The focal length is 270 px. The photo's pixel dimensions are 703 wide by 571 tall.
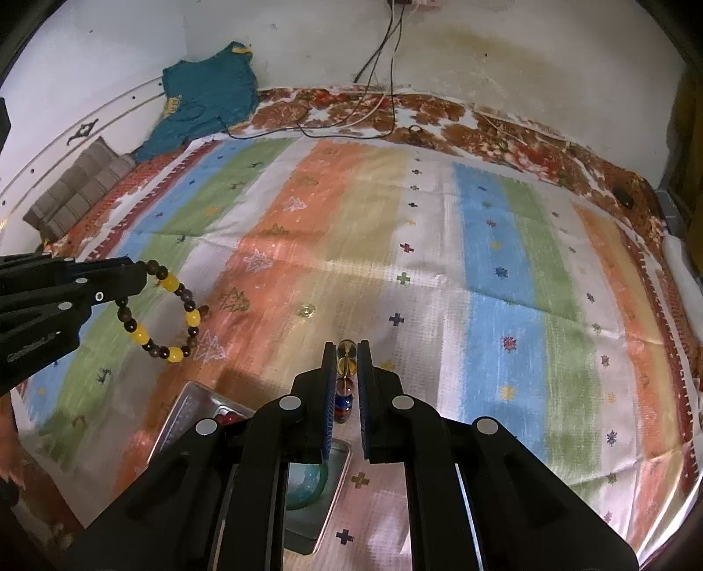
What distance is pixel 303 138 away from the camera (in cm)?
58.8

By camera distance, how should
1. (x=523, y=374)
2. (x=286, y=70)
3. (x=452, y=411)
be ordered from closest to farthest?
(x=452, y=411), (x=523, y=374), (x=286, y=70)

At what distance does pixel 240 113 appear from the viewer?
27.28 inches

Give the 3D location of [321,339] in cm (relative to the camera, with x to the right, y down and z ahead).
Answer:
(-3.1, 5.5, 28.0)

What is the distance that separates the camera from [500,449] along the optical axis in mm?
54

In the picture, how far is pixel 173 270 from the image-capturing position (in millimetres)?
328

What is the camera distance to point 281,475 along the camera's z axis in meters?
0.06

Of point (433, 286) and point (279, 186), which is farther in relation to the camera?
point (279, 186)

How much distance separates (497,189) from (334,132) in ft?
1.38

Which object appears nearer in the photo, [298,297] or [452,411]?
[452,411]

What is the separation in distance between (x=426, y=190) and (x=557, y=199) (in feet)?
1.22

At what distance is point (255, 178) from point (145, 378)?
402 millimetres

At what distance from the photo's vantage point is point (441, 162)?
53.5cm

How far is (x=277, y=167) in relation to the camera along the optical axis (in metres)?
0.50

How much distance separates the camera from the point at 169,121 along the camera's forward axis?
2.008 ft

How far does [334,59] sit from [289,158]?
22.17 inches

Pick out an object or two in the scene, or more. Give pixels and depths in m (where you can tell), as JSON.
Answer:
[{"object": "metal tray", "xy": [193, 400], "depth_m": 0.181}, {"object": "tiny ring", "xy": [305, 311]}, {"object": "yellow-and-brown bracelet", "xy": [175, 316]}, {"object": "wide striped mat", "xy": [439, 263], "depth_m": 0.344}]

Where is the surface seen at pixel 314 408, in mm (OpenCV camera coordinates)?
(-11, 38, 78)
